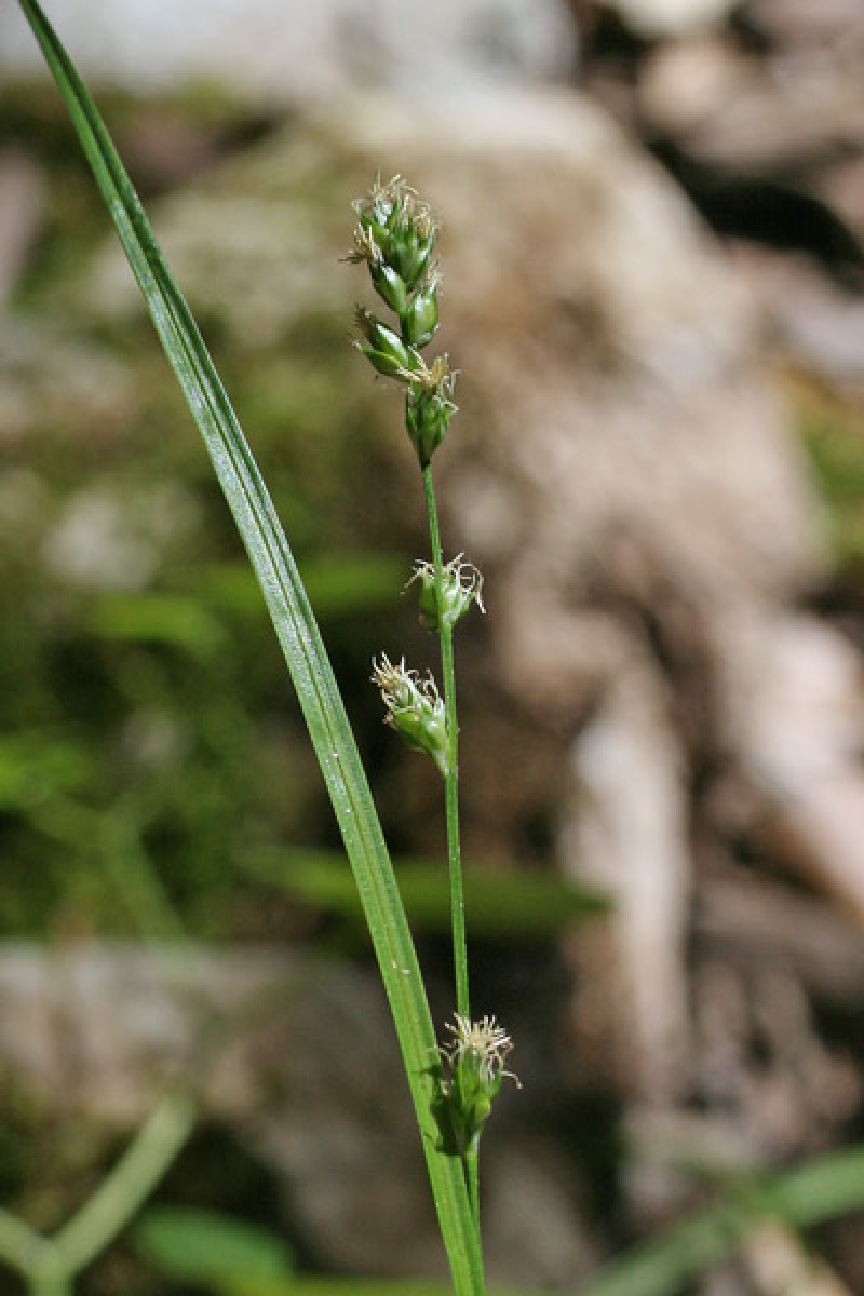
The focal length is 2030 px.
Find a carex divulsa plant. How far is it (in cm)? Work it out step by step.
Location: (443, 608)
Edge pixels: (392, 184), (478, 1212)
Size in pixels = √((478 − 392)² + (1212 − 184)²) = 1032 px
Real size ≈ 7.8 cm
Distance from the camera = focal length × real size ÷ size in pixels = 2030 × 7.8 ÷ 1032 = 15.3 cm
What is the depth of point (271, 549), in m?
0.161
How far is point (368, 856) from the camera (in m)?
0.159
